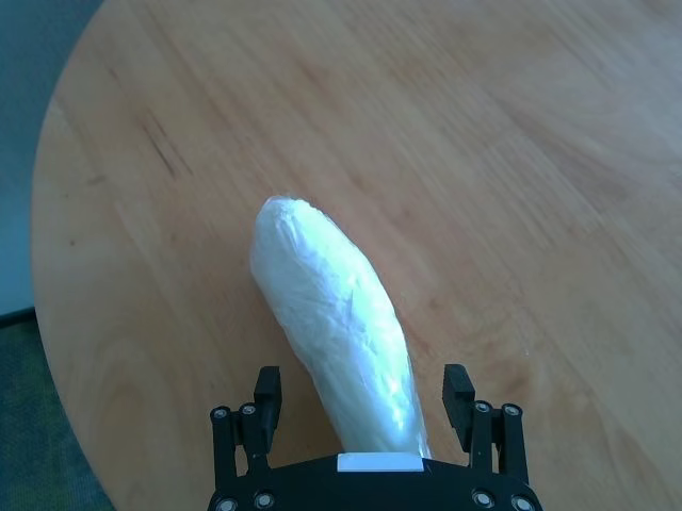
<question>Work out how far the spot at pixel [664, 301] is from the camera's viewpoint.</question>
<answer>Around 22.3 cm.</answer>
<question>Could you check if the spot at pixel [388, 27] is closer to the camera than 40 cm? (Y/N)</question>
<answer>Y.</answer>
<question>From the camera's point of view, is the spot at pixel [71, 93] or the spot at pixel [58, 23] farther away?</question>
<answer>The spot at pixel [58, 23].</answer>
